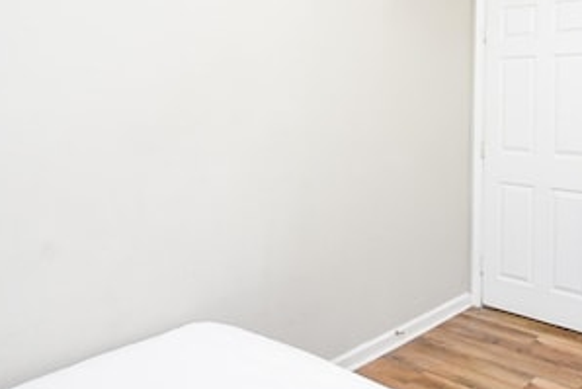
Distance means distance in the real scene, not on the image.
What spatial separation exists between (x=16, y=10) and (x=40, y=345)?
969 mm

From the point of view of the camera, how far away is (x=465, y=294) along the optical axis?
140 inches

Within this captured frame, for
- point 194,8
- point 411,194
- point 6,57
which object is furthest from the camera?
point 411,194

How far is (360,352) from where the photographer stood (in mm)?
2879

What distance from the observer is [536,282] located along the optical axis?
3251mm

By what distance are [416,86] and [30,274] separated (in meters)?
2.00

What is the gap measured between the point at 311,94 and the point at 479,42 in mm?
1469

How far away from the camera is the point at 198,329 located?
2.04 m

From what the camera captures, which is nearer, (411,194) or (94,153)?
(94,153)

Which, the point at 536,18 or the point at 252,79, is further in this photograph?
the point at 536,18

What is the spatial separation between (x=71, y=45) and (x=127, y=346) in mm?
946

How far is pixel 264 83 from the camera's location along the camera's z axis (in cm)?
231

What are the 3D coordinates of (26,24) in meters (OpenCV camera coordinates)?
(-0.74, -0.50, 1.74)

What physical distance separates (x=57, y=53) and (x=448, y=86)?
85.4 inches

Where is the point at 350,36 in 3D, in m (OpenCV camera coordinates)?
(0.29, -0.76, 2.60)

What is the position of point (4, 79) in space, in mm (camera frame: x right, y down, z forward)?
(-771, -338, 1725)

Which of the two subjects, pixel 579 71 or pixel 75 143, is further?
pixel 579 71

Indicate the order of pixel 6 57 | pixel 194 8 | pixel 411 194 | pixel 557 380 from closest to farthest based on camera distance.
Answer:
pixel 6 57
pixel 194 8
pixel 557 380
pixel 411 194

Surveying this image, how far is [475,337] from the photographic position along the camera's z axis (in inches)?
124

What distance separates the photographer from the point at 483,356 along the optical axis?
291 cm

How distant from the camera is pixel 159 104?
204 cm

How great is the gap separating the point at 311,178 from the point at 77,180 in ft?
3.19

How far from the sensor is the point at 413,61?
2957 millimetres
